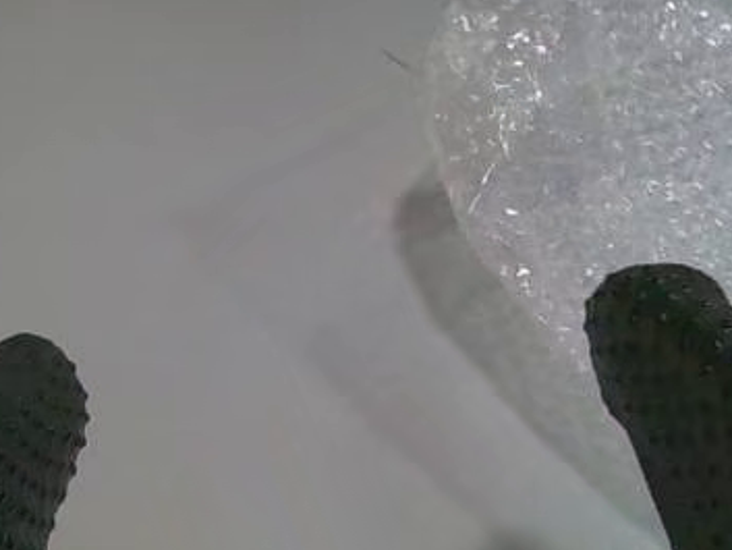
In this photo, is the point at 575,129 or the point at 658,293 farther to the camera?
the point at 575,129

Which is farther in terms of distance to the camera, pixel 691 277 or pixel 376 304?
pixel 376 304

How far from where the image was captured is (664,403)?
0.088 meters

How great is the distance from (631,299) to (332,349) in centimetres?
9.6

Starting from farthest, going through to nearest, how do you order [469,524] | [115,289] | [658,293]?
1. [115,289]
2. [469,524]
3. [658,293]

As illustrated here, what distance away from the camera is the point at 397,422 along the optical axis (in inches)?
6.46

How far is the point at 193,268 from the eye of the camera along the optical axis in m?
0.211

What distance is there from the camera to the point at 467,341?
181 millimetres

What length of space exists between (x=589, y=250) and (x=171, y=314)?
95 mm

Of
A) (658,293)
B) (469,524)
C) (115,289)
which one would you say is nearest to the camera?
(658,293)

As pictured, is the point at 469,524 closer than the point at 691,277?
No

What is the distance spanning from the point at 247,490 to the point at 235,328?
0.048 meters

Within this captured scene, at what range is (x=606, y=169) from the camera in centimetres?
18.7

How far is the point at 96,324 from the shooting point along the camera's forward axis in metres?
0.195

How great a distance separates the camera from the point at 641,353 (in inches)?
3.64

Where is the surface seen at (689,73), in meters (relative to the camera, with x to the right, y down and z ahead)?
(0.069, -0.043, 0.190)

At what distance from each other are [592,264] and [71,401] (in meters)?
0.122

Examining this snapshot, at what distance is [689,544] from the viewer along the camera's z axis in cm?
8.3

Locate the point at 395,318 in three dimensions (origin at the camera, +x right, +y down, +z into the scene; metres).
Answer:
(0.006, 0.010, 0.189)

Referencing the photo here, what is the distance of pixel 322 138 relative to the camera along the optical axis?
0.863ft

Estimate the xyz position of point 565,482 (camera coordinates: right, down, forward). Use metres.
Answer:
(0.034, 0.036, 0.150)

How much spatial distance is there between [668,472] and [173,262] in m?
0.151

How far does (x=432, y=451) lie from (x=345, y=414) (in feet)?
0.064
